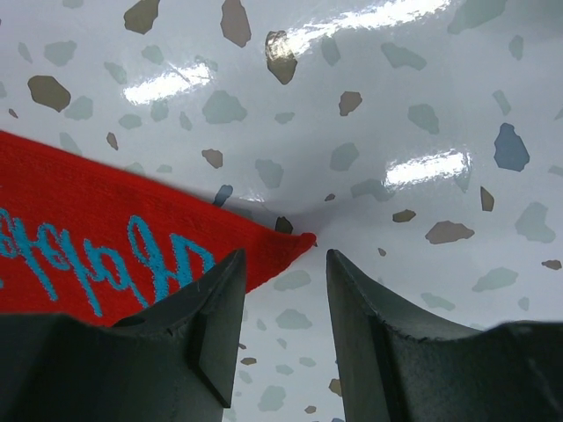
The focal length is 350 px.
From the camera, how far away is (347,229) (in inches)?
6.66

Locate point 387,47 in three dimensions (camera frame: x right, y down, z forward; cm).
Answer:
(3.9, -6.7, 13.5)

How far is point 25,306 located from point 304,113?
206mm

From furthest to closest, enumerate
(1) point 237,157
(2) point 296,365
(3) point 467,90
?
(2) point 296,365 > (1) point 237,157 > (3) point 467,90

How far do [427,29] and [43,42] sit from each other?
165 mm

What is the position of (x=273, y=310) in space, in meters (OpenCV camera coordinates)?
(-0.009, 0.053, 0.196)

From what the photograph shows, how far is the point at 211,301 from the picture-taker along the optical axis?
0.292 ft

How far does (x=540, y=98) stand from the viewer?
0.442 ft

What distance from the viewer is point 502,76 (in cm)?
13.3

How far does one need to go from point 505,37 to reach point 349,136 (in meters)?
0.068

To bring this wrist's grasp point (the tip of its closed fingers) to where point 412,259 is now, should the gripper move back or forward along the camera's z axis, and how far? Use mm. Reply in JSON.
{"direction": "forward", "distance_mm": 21}

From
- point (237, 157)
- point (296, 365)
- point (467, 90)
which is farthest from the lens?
point (296, 365)

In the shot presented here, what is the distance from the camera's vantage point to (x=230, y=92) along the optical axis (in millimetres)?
151

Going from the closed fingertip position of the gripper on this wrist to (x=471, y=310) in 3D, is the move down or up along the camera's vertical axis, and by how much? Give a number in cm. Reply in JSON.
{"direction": "down", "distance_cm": 3.1}

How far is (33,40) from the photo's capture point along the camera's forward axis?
0.154 meters

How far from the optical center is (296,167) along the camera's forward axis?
0.526 ft

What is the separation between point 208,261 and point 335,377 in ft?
0.350

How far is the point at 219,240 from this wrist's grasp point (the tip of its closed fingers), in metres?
0.042

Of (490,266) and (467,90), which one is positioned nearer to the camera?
(467,90)

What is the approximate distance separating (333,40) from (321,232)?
0.086m

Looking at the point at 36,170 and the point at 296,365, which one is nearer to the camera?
the point at 36,170

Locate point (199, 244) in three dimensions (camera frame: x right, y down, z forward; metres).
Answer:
(-0.046, 0.015, 0.177)

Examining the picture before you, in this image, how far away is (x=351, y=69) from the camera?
140mm

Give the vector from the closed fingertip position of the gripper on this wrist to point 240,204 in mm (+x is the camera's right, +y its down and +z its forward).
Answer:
(-22, -24, 23)

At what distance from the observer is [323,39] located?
138mm

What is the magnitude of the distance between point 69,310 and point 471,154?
0.233m
